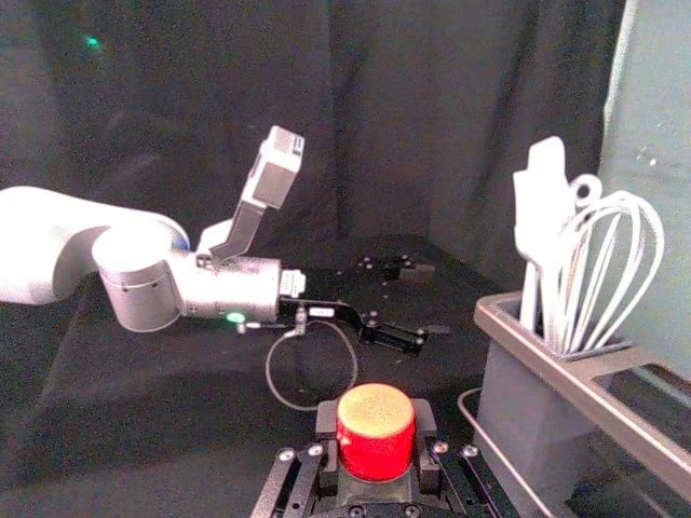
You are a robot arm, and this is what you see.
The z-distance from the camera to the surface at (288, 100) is 70.8 centimetres.
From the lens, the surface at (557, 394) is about 22.7 centimetres away.
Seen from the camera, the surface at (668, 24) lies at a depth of 66.4 centimetres.
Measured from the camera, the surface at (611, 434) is 18.3 centimetres away.
